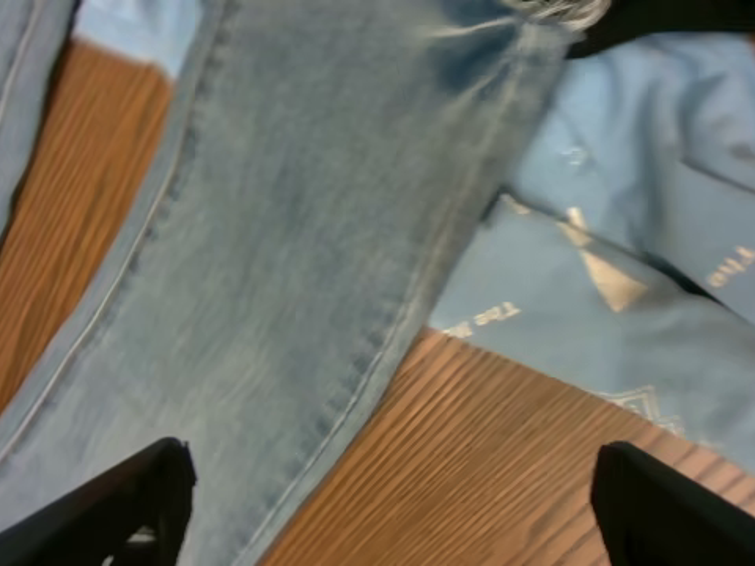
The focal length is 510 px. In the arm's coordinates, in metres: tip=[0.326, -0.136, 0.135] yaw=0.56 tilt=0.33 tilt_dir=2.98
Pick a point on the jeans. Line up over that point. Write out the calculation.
Jeans: at (356, 110)
Spot straight below the gripper: (466, 307)
Offset right in the picture ≈ -0.042 m
Offset up in the picture ≈ 0.076 m
Picture right, in the arm's axes = (cos(yaw), sin(yaw)) = (cos(0.56), sin(0.56)) = (0.847, 0.531)
Picture up, in the arm's axes = (-sin(yaw), cos(yaw)) = (-0.531, 0.847)
Move = offset right × picture right + offset up × picture up = -0.042 × (0.847, 0.531) + 0.076 × (-0.531, 0.847) = (-0.076, 0.042) m
Goal = tip + move = (0.326, -0.136) + (-0.076, 0.042) = (0.250, -0.094) m
Distance to move = √((-0.076)² + 0.042²) = 0.087 m
Lined up before moving (within 0.02 m)? 0.087 ≥ 0.02, so no
